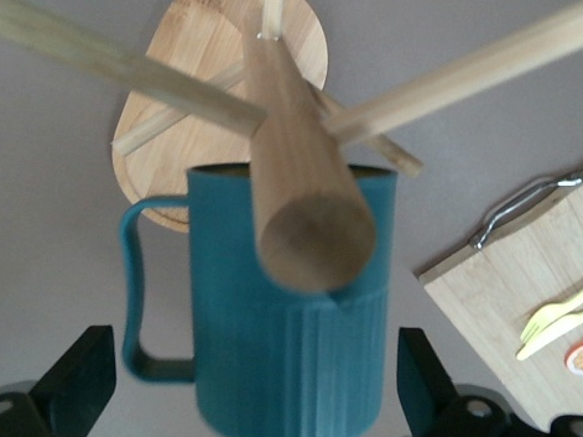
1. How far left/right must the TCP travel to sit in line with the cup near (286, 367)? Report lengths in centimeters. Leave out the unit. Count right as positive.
1.1
